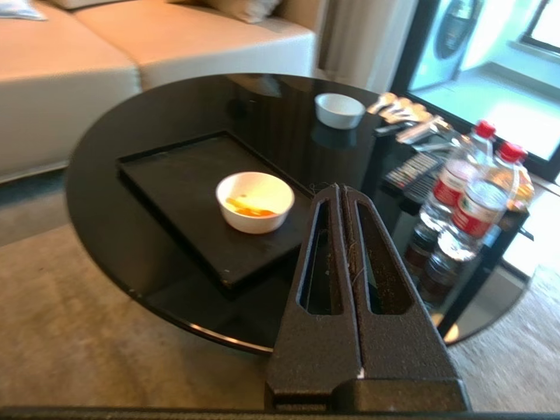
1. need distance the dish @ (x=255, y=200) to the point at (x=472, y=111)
A straight line from the dish @ (x=255, y=200) to the point at (x=472, y=111) would be 1.77 meters long.
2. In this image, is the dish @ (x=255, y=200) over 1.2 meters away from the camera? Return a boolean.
false
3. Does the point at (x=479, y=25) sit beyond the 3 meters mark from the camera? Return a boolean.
false
